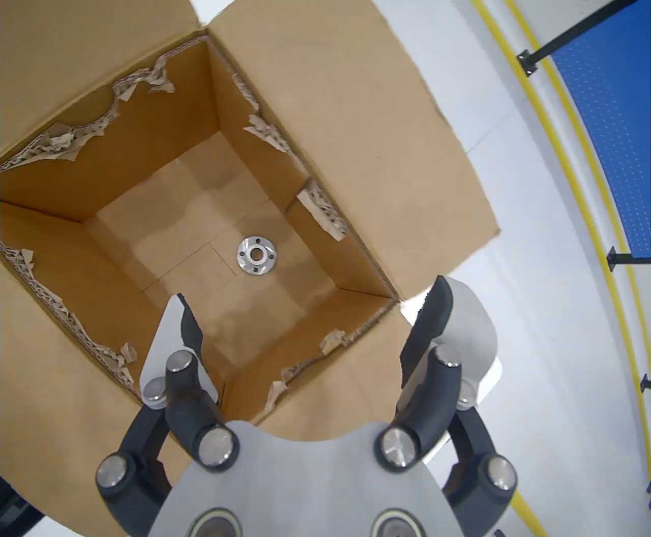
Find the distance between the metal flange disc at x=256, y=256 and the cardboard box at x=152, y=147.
My estimate is 17.8 centimetres.
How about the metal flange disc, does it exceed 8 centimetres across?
No
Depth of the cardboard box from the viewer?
27.2 centimetres.
